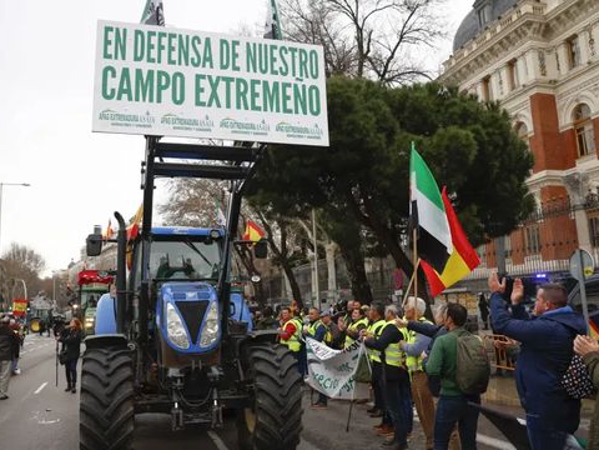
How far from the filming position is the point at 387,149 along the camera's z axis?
46.2ft

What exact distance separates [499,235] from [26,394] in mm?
12803

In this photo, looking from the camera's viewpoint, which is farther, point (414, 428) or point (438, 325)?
point (414, 428)

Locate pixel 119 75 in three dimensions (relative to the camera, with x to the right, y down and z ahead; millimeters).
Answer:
(-2004, -1658, 6347)

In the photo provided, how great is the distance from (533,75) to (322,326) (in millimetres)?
23314

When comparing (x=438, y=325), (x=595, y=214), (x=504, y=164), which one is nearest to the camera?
(x=438, y=325)

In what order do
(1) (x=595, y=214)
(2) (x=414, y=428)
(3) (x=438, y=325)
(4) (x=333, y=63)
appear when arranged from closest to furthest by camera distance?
(3) (x=438, y=325) < (2) (x=414, y=428) < (1) (x=595, y=214) < (4) (x=333, y=63)

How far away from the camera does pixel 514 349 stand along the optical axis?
890 cm

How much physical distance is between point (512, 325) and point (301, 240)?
33.7 meters

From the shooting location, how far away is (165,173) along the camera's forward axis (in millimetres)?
6682

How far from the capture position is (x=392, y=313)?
739 cm

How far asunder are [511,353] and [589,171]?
20243 mm

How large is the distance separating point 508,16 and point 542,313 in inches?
1181

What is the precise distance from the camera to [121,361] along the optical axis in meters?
5.83

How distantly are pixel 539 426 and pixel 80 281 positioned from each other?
71.6 feet

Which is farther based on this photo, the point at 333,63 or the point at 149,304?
the point at 333,63

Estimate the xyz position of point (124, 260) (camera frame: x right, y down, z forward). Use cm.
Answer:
(-207, 42, 673)

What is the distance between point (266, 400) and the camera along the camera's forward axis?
5.79 metres

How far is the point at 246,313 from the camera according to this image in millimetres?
8159

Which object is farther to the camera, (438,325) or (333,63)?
(333,63)

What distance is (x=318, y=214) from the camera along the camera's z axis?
21742 mm

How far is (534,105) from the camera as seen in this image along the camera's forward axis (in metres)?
29.4

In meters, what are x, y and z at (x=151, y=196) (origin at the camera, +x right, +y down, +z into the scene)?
(-1.67, -0.32, 6.45)
